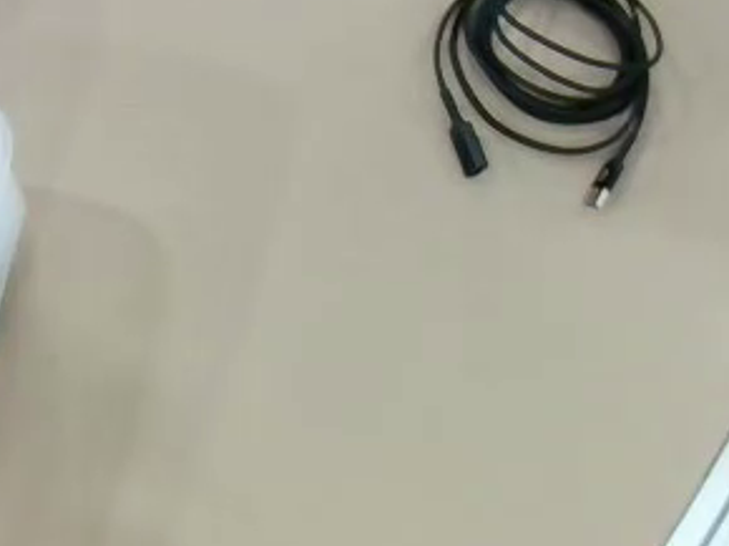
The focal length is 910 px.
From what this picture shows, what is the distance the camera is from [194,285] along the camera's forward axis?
0.530 m

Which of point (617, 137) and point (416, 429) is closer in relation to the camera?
point (416, 429)

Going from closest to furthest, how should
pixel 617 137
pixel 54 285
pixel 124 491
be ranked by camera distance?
pixel 124 491, pixel 54 285, pixel 617 137

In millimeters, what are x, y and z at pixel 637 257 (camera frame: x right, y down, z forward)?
(169, -13, 549)

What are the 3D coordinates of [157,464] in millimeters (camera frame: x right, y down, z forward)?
(-117, 108, 499)

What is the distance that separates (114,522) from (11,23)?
1.125 ft

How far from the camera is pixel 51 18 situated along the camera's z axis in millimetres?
580

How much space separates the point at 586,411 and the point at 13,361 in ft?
1.117

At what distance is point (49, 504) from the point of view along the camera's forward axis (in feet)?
1.605

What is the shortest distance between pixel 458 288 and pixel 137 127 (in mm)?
222

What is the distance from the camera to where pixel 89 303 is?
524 millimetres

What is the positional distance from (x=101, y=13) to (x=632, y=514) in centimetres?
46.1

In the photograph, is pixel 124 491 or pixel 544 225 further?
pixel 544 225

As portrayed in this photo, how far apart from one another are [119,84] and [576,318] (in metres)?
0.319

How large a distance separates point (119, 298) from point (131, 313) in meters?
0.012

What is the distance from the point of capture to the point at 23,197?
0.531 meters

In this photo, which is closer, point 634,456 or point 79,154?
point 634,456

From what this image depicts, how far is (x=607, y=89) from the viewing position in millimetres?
566

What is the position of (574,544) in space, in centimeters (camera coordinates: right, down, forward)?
(12.4, 15.1, 49.8)

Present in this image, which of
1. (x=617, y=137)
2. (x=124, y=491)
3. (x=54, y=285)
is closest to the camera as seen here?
(x=124, y=491)

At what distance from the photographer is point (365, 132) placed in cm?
56.3

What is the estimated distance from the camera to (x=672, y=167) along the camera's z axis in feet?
1.864

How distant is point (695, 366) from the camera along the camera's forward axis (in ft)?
1.745
